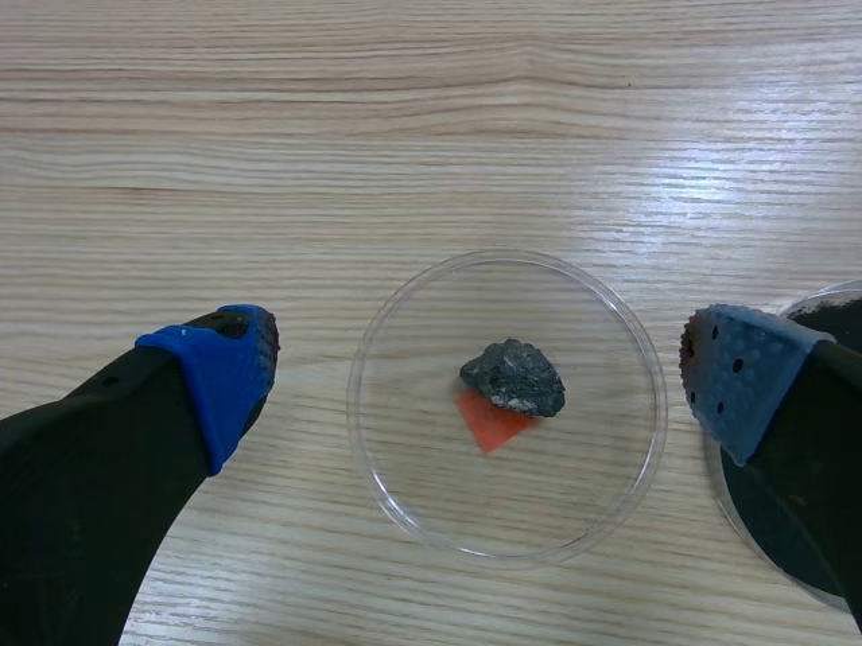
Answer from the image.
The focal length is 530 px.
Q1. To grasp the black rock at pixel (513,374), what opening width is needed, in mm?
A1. ~28 millimeters.

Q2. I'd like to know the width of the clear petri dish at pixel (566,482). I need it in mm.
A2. ~100 millimeters.

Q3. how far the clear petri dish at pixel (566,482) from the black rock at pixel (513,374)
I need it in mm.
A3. ~41 millimeters.

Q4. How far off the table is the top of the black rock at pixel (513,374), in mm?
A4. ~21 millimeters.

